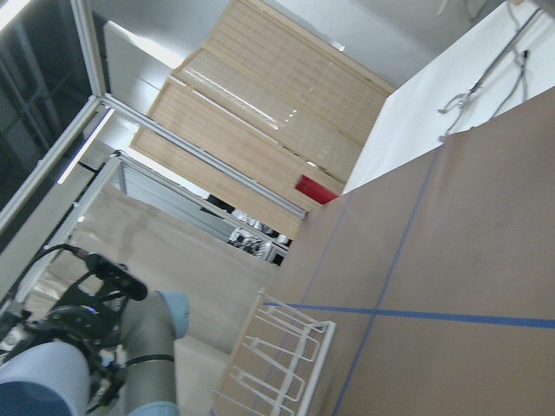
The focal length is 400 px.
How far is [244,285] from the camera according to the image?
82.00 inches

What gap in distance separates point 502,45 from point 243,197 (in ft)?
4.35

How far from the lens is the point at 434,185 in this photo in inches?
31.20

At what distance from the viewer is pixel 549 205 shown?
51.5cm

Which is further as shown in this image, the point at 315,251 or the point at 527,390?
the point at 315,251

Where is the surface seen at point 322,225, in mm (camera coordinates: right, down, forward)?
(141, 61, 1273)

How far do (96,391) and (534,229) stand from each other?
0.57 metres

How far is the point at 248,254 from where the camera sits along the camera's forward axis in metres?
2.14

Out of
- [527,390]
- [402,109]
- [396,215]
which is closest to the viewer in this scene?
[527,390]

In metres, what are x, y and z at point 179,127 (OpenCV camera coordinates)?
(-0.493, -0.394, 2.001)

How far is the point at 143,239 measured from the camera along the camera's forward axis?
1991 mm

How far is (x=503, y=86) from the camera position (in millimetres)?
936

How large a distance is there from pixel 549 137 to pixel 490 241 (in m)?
0.17

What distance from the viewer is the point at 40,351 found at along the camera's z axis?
0.39m

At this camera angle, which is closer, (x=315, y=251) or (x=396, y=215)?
(x=396, y=215)

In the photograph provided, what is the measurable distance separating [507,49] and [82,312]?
109.2 centimetres

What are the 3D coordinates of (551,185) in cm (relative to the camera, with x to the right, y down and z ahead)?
(36.4, -2.7, 52.9)

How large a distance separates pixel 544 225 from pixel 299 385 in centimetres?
57.4

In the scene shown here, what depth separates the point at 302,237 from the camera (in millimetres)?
1396

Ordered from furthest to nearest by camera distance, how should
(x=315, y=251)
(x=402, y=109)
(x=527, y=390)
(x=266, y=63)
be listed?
(x=266, y=63) > (x=402, y=109) > (x=315, y=251) > (x=527, y=390)

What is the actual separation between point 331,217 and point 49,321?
2.891 feet

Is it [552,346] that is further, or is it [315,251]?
[315,251]

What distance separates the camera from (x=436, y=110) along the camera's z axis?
120.7 centimetres
